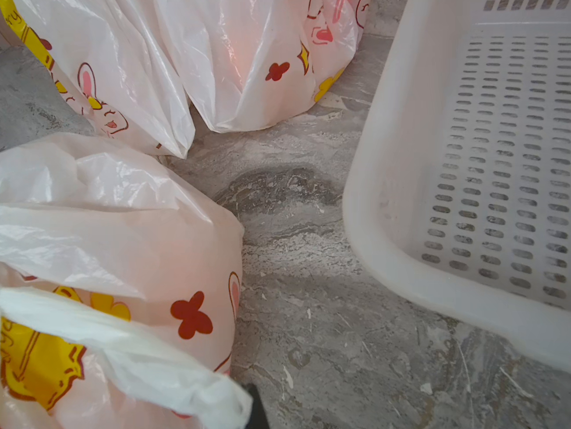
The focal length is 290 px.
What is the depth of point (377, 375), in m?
0.182
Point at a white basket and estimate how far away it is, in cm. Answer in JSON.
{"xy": [512, 190], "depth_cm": 21.1}
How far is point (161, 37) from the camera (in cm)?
22.4
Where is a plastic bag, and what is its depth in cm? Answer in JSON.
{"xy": [261, 35], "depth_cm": 21.6}
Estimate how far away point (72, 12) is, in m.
0.209
